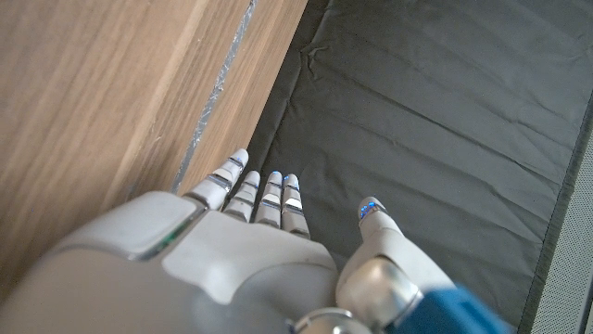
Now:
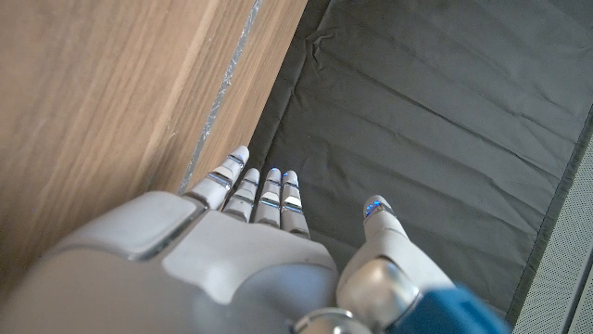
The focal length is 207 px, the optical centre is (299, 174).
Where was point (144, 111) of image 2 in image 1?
[122, 110]
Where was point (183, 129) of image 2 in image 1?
[170, 133]
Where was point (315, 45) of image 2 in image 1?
[310, 57]
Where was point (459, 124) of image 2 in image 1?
[456, 132]
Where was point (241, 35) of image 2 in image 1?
[233, 40]
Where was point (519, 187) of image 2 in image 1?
[521, 195]
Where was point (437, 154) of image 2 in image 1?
[436, 162]
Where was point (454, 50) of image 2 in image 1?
[447, 60]
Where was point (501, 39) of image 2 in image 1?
[493, 49]
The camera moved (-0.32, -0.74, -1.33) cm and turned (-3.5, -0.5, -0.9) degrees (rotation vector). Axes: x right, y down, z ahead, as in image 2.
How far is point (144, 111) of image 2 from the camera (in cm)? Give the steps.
Same point in image 1: (122, 110)
Lens distortion: small
With the camera's turn undone = (122, 110) rotated by (3.5, 0.5, 0.9) degrees = (122, 94)
Shift in x = 122 - 144 = -22 px
Pixels from centre = 122 - 299 = -177 px
Depth = (focal length * move right - pixels from centre * move ahead) / shift = (207 * (-0.32) - (-177) * (-1.33)) / (-22) = (-66.24 - 235.41) / (-22) = -301.65 / (-22) = 13.7 cm
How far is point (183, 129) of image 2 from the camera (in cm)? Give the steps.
Same point in image 1: (170, 133)
Lens distortion: small
With the camera's turn undone = (170, 133) rotated by (3.5, 0.5, 0.9) degrees = (171, 118)
Shift in x = 171 - 183 = -12 px
Pixels from centre = 171 - 299 = -128 px
Depth = (focal length * move right - pixels from centre * move ahead) / shift = (207 * (-0.32) - (-128) * (-1.33)) / (-12) = (-66.24 - 170.24) / (-12) = -236.48 / (-12) = 19.7 cm
